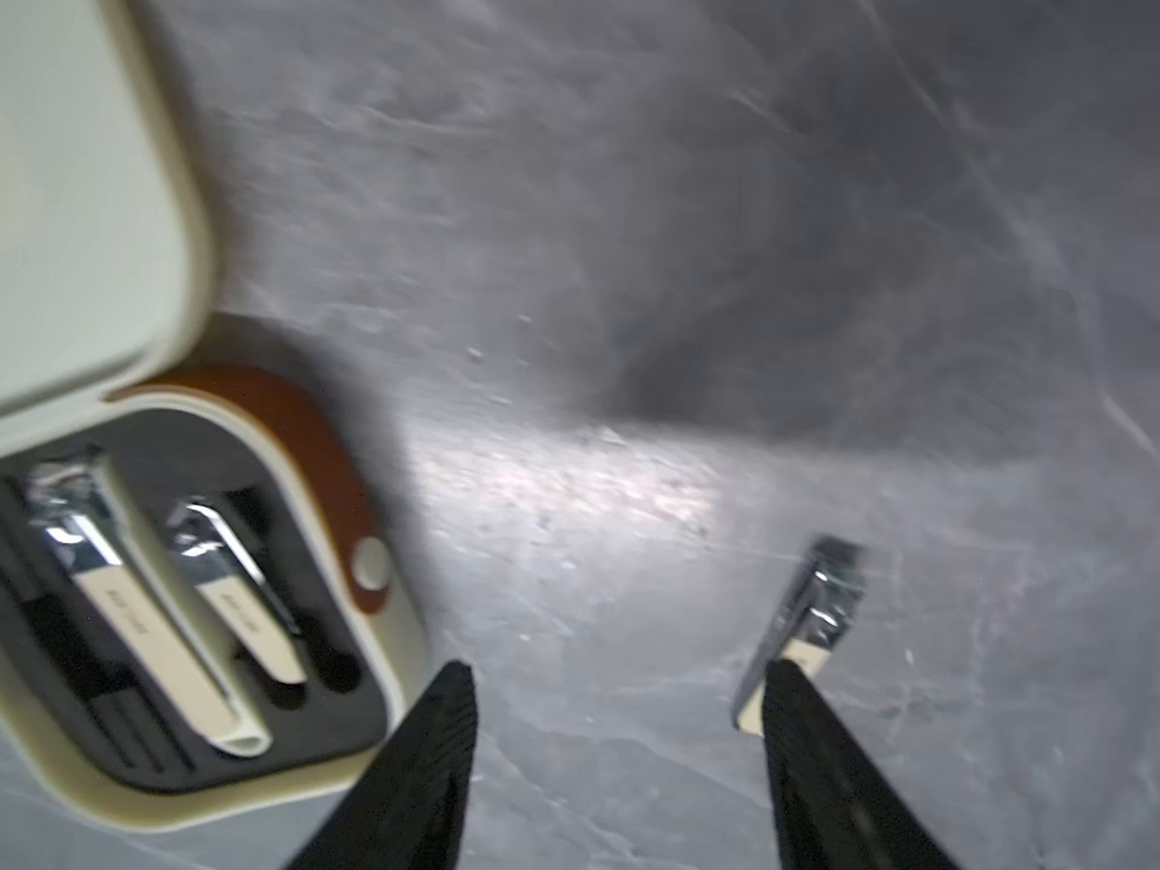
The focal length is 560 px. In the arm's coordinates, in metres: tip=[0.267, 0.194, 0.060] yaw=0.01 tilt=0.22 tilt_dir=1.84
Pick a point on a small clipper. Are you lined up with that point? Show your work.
Small clipper: pixel (210, 550)
Going straight down, the gripper lands at: (604, 535)
Offset right in the picture ~ -0.094 m
Offset up in the picture ~ 0.002 m
Picture right, in the arm's axes = (cos(yaw), sin(yaw)) = (cos(0.01), sin(0.01)) = (1.000, 0.010)
Picture up, in the arm's axes = (-sin(yaw), cos(yaw)) = (-0.010, 1.000)
Move = offset right * picture right + offset up * picture up = -0.094 * (1.000, 0.010) + 0.002 * (-0.010, 1.000) = (-0.094, 0.001) m
Target = tip + move = (0.267, 0.194) + (-0.094, 0.001) = (0.173, 0.195) m
Length of the move = sqrt((-0.094)**2 + 0.001**2) = 0.094 m
Lined up (within 0.02 m)? 0.094 >= 0.02, so no
